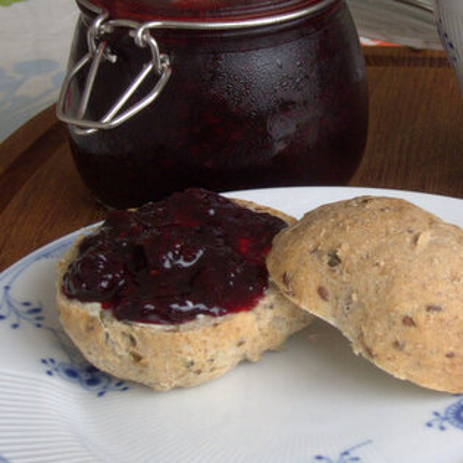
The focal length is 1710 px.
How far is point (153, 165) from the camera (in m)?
0.53
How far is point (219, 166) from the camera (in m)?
0.53
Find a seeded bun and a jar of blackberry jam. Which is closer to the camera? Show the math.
Seeded bun: pixel (404, 291), depth ≈ 45.2 cm
Jar of blackberry jam: pixel (213, 58), depth ≈ 51.2 cm
Comparison: 45.2 < 51.2
Closer: seeded bun
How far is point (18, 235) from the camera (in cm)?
55.1
